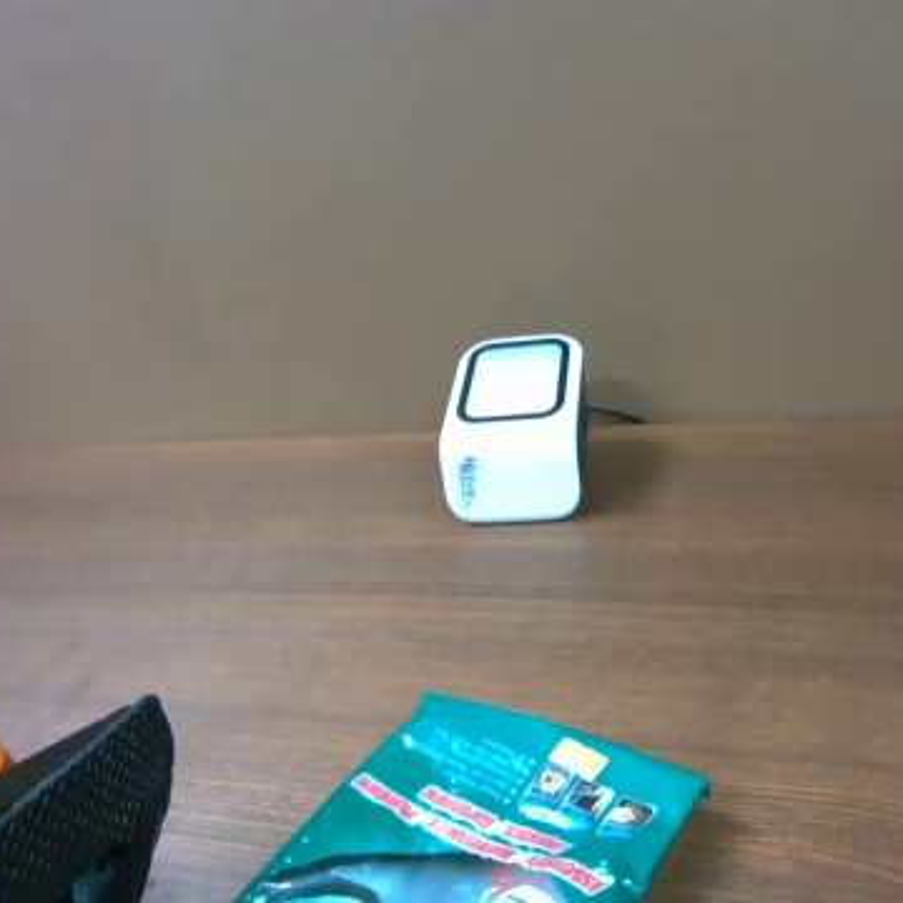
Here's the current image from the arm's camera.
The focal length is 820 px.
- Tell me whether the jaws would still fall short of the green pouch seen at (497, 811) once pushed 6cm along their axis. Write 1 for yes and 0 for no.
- 1
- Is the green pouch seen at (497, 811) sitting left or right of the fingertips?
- Left for the green pouch seen at (497, 811).
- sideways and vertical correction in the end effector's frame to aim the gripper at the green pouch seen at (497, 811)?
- Move 2.5cm to the left and 17.5cm down.
